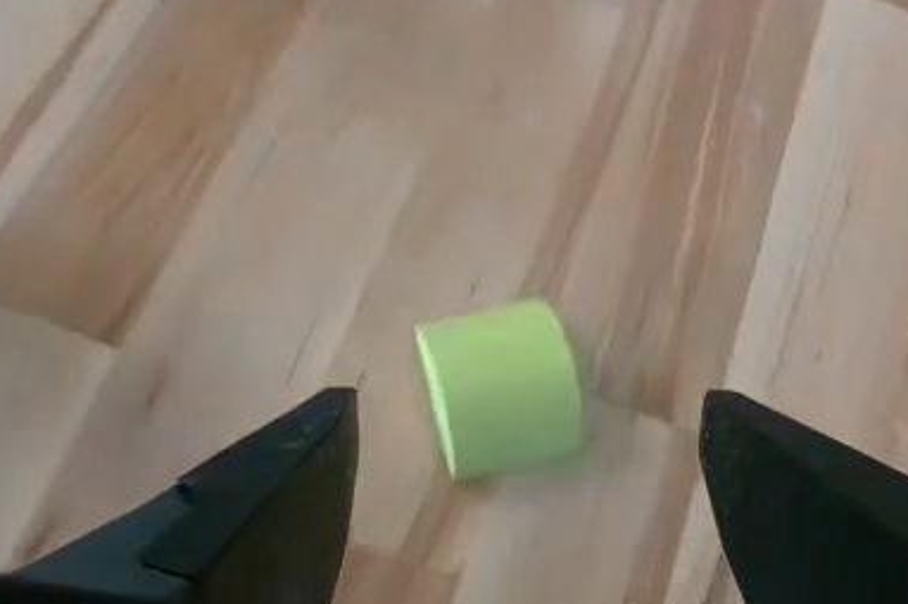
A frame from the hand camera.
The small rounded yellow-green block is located 5.0 centimeters from the end effector's fingertips.
